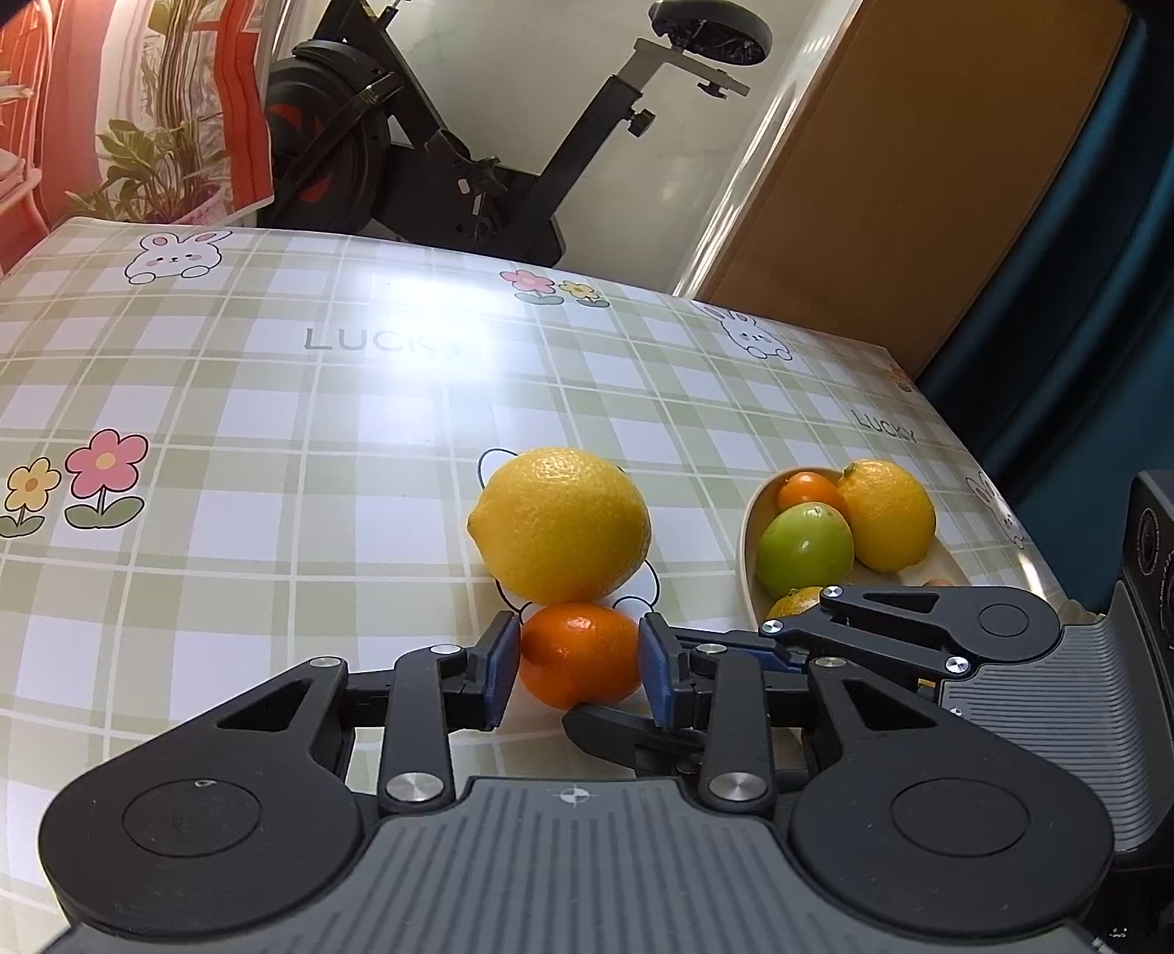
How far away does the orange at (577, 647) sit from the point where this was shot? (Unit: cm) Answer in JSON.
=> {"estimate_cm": 15}
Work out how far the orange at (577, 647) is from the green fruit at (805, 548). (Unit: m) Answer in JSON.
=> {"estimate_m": 0.12}
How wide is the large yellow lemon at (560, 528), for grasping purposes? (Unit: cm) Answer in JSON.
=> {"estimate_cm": 6}
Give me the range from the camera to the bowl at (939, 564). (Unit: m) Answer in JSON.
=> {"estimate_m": 0.28}
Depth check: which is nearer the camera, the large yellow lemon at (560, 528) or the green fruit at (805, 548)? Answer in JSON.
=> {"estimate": "large yellow lemon"}
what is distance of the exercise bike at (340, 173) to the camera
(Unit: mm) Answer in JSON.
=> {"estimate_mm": 878}
